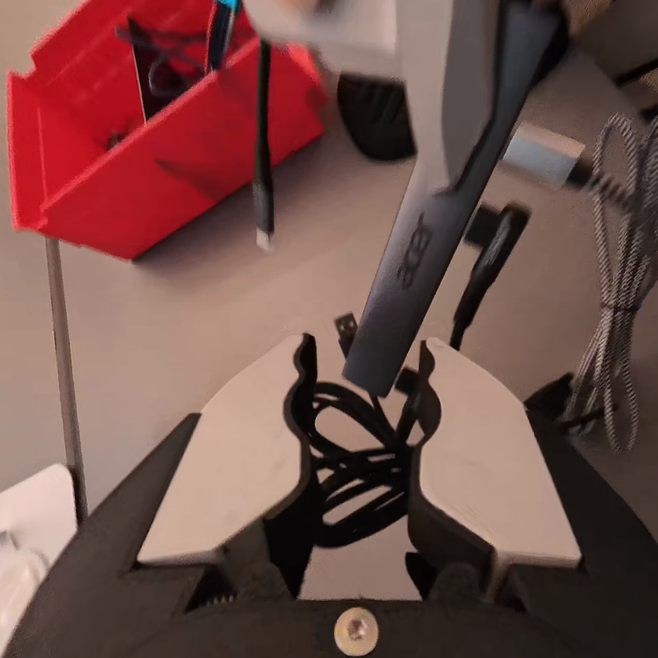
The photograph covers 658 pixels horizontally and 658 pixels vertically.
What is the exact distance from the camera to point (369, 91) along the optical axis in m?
0.350

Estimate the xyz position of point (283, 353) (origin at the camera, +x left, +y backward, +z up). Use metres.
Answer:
(0.013, -0.118, -0.008)

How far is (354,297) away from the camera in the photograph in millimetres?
323

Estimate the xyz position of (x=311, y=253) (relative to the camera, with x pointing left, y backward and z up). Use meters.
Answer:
(0.013, -0.356, 0.065)

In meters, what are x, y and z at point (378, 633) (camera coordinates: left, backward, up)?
(-0.007, -0.046, -0.040)

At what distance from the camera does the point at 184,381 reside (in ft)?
1.256

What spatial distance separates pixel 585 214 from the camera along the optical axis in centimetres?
25.6

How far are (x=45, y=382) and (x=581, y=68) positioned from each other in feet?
2.006

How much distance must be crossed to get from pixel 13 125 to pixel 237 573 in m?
0.530

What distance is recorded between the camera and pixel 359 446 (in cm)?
28.3

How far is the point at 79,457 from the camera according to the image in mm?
424

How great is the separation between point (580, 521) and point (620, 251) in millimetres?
147

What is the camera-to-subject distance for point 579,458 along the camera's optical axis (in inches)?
2.83

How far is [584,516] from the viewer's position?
0.198ft

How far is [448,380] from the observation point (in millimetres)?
99

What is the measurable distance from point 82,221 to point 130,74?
203mm

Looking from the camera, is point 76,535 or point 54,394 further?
point 54,394

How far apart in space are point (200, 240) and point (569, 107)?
35.0 centimetres

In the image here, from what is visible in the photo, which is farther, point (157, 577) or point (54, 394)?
point (54, 394)

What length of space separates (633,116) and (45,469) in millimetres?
623
